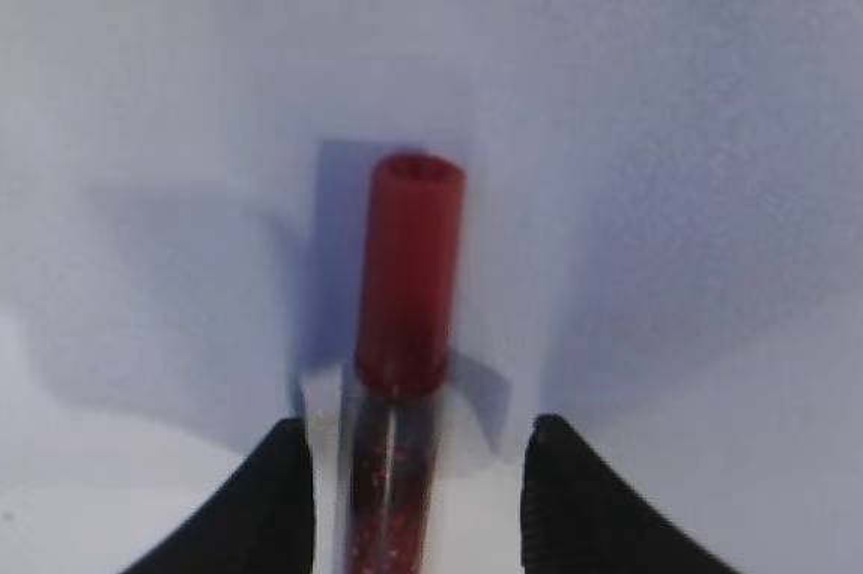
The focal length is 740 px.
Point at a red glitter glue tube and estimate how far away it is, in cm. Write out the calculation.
Location: (391, 416)
Endpoints: (348, 409), (436, 419)
Apparent size = √((436 - 348)² + (419 - 409)²) = 89 px
Actual size ≈ 1.4 cm
Distance from the camera = focal length · actual size / apparent size = 740 · 1.4 / 89 = 11.6 cm
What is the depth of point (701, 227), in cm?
11.0
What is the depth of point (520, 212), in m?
0.107
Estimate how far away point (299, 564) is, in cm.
10.5
